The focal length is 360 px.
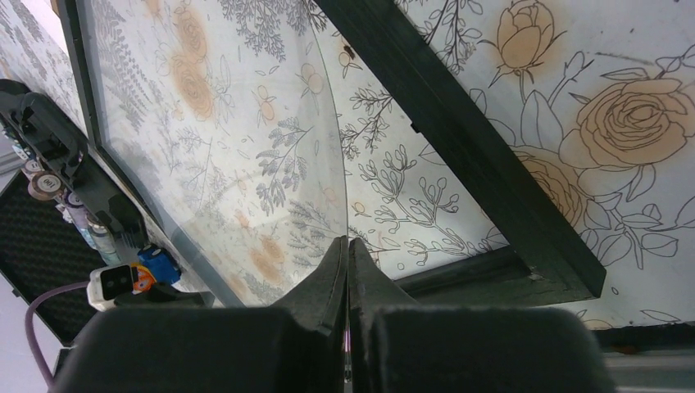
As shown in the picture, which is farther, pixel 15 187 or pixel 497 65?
pixel 15 187

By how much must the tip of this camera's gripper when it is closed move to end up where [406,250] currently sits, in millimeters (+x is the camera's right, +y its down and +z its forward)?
(31, 9, 43)

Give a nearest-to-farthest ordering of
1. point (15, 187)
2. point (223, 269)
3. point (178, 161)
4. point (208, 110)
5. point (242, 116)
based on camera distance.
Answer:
point (242, 116) → point (208, 110) → point (178, 161) → point (223, 269) → point (15, 187)

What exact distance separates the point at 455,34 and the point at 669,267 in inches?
4.05

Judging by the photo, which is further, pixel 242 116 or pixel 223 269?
pixel 223 269

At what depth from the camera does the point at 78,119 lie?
1.597 feet

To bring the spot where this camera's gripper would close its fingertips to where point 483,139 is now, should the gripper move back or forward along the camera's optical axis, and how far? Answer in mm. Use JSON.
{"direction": "back", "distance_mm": 26}

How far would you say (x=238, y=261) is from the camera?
380 mm

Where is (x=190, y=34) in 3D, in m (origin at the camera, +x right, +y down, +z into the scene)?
(-0.095, -0.098, 0.209)

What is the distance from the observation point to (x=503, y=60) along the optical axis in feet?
0.365

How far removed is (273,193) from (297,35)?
0.120 meters

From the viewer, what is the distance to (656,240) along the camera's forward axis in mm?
112

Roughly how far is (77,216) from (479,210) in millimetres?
621

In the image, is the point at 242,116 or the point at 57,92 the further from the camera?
the point at 57,92

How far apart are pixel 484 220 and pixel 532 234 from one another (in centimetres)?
2.4

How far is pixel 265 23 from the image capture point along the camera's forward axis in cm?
16.6

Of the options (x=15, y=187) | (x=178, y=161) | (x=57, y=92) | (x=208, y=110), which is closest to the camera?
(x=208, y=110)

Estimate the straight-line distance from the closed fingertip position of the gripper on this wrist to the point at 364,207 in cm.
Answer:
4.9

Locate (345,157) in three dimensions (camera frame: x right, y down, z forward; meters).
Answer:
(-0.003, -0.022, 0.183)

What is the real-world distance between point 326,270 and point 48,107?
609 mm

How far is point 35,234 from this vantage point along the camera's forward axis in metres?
0.706

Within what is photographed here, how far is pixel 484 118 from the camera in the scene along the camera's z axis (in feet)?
0.409

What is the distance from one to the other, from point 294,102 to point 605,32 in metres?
0.133

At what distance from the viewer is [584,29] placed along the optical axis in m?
0.094

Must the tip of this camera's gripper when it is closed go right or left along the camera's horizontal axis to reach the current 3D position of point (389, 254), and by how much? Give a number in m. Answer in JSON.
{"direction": "right", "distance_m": 0.023}

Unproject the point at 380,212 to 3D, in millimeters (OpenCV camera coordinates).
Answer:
(16, 6, 189)

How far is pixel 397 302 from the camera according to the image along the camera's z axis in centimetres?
8.0
